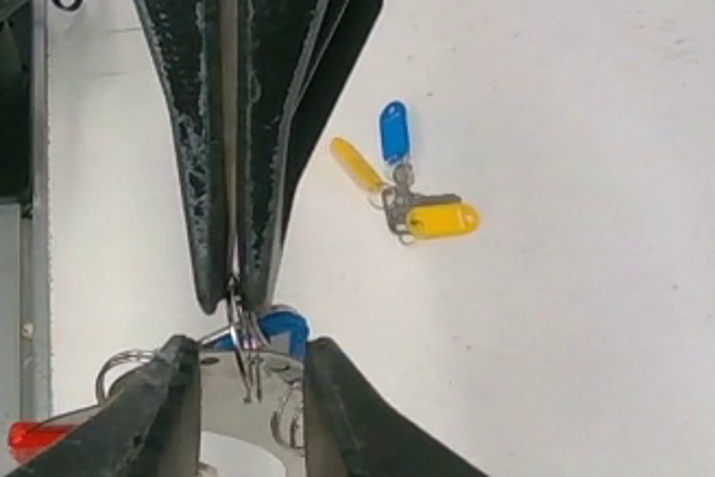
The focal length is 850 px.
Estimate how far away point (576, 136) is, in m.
0.593
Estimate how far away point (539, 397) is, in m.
0.505
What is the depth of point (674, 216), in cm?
56.4
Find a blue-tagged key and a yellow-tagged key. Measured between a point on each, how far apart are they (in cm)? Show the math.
Blue-tagged key: at (395, 138), depth ≈ 57.6 cm
Yellow-tagged key: at (428, 221), depth ≈ 55.2 cm
Offset across the image ≈ 6.0 cm
Depth offset = 57.6 − 55.2 = 2.4 cm
Straight-line distance = √(offset across the image² + depth offset²) = √(6.0² + 2.4²) = 6.5 cm
